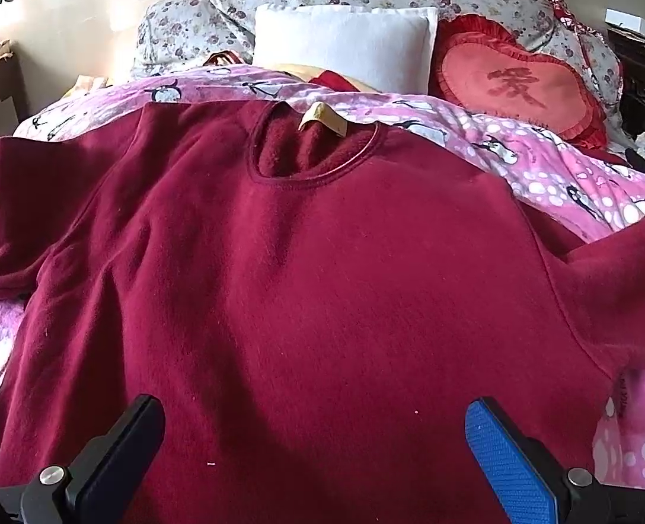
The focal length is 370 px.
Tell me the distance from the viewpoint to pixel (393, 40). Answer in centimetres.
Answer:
64.6 centimetres.
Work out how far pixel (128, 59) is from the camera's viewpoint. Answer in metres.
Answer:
1.131 metres.
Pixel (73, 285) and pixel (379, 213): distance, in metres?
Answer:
0.200 metres.
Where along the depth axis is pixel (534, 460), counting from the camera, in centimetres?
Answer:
6.9 centimetres.
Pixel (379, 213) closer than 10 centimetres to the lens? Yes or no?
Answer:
No.
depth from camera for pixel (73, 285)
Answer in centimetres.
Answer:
19.9 centimetres.
